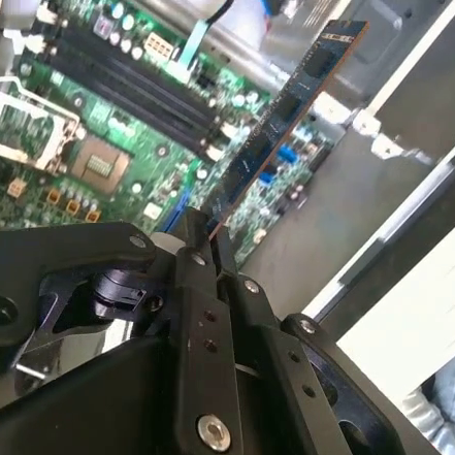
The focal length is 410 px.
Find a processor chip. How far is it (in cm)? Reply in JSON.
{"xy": [101, 164], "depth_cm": 34.2}
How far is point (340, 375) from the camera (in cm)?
9.9
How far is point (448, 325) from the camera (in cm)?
45.6
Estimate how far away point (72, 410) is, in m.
0.063
